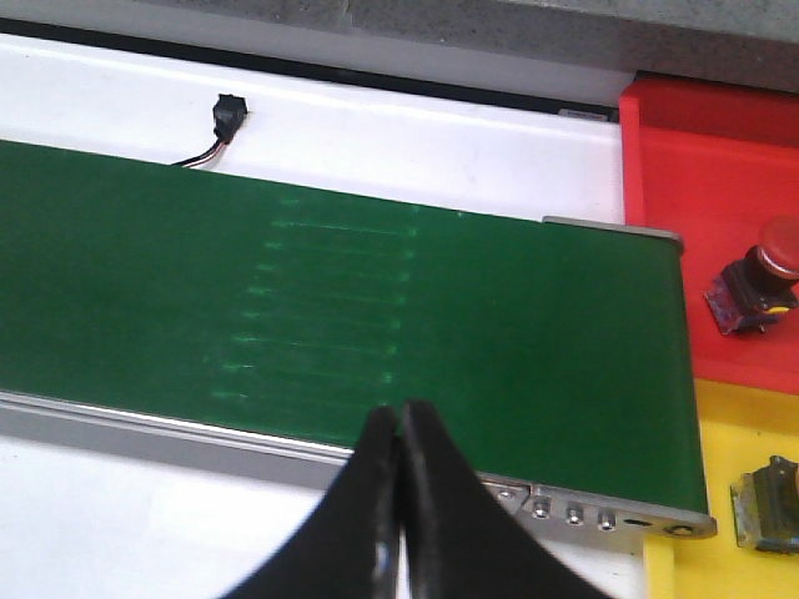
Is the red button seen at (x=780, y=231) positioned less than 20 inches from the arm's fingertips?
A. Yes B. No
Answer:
A.
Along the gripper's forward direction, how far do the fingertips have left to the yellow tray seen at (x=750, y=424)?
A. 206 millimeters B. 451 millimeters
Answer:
A.
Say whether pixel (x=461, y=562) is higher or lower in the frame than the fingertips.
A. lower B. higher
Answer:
A.
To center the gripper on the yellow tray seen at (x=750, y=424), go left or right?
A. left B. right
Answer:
B.
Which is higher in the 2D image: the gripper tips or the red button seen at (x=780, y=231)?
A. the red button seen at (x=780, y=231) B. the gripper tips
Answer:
A.
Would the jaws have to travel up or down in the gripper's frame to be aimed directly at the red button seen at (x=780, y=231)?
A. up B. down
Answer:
B.
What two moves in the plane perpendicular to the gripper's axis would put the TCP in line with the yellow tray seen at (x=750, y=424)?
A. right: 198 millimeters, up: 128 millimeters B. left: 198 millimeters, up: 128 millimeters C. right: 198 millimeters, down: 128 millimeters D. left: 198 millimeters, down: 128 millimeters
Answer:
C.
